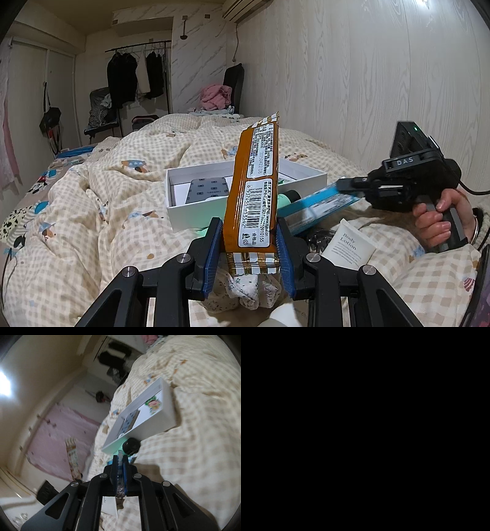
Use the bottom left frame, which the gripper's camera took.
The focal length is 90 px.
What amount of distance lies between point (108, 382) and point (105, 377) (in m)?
0.237

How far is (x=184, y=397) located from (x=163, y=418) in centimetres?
6.5

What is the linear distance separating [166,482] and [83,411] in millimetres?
2142

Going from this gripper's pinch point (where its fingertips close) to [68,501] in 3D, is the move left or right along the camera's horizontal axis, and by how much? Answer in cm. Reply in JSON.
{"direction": "left", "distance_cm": 3.6}

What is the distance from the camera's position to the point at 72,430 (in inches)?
64.50

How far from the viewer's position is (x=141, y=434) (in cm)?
17.1

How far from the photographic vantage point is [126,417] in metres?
0.418

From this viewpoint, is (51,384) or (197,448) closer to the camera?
(197,448)

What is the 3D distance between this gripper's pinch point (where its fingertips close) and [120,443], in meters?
0.104

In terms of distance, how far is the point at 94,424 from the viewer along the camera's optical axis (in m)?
1.927

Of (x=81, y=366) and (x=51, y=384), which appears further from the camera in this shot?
(x=81, y=366)

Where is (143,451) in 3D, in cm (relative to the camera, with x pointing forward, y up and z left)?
(14.8, -2.7, -3.9)

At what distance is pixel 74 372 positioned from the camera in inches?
78.57

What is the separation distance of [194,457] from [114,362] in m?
2.570

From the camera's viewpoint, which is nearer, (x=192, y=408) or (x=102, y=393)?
(x=192, y=408)

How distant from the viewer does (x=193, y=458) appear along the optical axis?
0.246ft

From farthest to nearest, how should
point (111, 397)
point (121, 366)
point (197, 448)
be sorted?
point (111, 397) > point (121, 366) > point (197, 448)

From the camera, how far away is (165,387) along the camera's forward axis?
180 mm

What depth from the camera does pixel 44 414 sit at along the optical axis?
1366 mm

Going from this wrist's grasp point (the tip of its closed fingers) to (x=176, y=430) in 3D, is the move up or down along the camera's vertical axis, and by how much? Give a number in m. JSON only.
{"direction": "up", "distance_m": 0.043}

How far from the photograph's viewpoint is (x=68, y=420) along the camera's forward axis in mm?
1661

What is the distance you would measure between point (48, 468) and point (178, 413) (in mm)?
1809

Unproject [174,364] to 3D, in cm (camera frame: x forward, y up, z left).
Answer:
(20.0, 23.1, -18.1)

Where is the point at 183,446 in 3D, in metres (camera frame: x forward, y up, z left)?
(0.095, -0.015, -0.079)

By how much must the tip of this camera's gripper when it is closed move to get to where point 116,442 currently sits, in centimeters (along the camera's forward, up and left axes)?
(10.5, 1.7, 0.9)

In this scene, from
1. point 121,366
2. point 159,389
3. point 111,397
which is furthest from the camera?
point 111,397

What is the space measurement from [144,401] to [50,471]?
172.4 centimetres
